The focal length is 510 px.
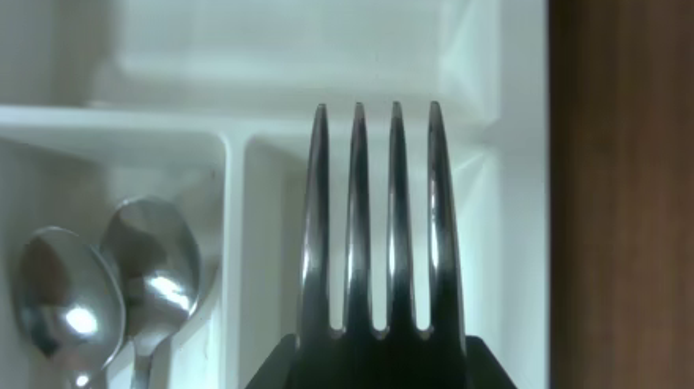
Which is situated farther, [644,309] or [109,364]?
[644,309]

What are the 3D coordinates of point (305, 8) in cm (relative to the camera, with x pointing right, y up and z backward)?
(-2.0, 8.9, -24.3)

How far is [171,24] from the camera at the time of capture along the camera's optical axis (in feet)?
0.779

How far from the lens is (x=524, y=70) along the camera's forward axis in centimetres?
20.1

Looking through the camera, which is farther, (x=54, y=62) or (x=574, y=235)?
(x=574, y=235)

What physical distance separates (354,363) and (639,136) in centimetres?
23.8

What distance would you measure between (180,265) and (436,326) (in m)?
0.158

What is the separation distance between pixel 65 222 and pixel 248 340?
0.322ft

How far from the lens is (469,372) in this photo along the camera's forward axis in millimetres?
76

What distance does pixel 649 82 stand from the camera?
0.259m

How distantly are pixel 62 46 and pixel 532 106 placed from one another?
0.201 metres

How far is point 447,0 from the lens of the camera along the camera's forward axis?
0.237 meters

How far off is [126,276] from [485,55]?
0.174m

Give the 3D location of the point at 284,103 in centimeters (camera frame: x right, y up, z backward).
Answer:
(-2.9, 4.3, -24.0)

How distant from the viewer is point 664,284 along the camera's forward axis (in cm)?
25.4

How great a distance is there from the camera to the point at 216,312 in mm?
231

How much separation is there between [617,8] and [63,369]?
314 mm

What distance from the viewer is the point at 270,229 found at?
0.214 metres

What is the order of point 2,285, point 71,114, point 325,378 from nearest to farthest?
point 325,378, point 71,114, point 2,285

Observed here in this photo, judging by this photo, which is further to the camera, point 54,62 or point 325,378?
point 54,62

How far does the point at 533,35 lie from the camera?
202 mm

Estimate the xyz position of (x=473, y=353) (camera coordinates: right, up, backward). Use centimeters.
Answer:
(2.1, -2.6, -8.2)

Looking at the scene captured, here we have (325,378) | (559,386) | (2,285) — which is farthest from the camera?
(559,386)
